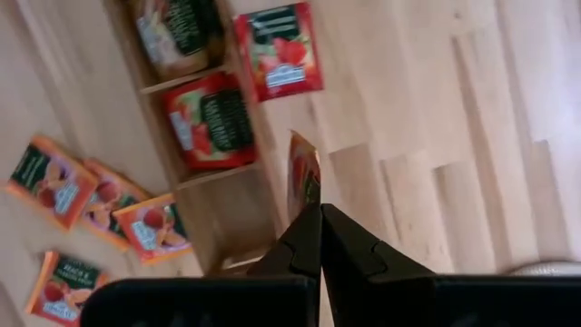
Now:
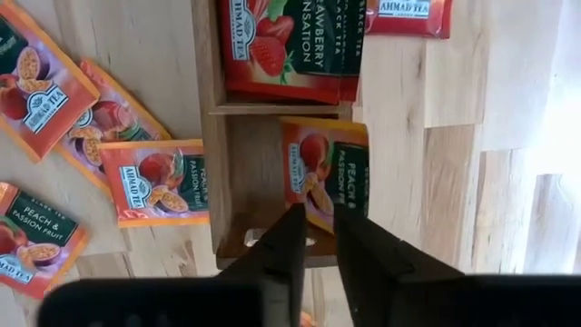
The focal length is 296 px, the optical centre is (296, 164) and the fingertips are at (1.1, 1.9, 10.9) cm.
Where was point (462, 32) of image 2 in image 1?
[335, 81]
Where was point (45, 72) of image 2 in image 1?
[63, 174]
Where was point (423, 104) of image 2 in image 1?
[322, 137]
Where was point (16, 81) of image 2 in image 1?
[47, 183]
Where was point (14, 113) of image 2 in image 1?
[48, 204]
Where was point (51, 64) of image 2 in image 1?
[66, 168]
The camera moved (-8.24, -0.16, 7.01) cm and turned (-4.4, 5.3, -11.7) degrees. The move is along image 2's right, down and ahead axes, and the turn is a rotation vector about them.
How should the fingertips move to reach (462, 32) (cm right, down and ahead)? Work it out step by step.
Match in image 1: (335, 81)
Lens distortion: small
Corrected for the turn = (335, 81) rotated by (4.4, -5.3, 11.7) degrees = (327, 64)
Shift in x = 327 - 462 = -135 px
Pixels from centre = 327 - 296 = 31 px
Depth = (focal length * move right - pixels from centre * move ahead) / shift = (296 * (-8.24) - 31 * 7.01) / (-135) = (-2439.04 - 217.31) / (-135) = -2656.35 / (-135) = 19.7 cm
Right of the camera ≈ 11.2 cm
Down from the camera ≈ -8.9 cm
Offset = (right, down, depth) - fingertips = (11.2, -8.9, 19.7) - (1.1, 1.9, 10.9) = (10.1, -10.8, 8.8) cm
Between the fingers? no
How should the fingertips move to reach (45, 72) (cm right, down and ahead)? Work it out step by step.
Match in image 1: (63, 174)
Lens distortion: small, but the parallax is too slight for a reliable depth
Depth ≈ 17.8 cm
Right of the camera ≈ -15.3 cm
Down from the camera ≈ -5.6 cm
Offset = (right, down, depth) - fingertips = (-15.3, -5.6, 17.8) - (1.1, 1.9, 10.9) = (-16.4, -7.5, 6.9) cm
Between the fingers? no
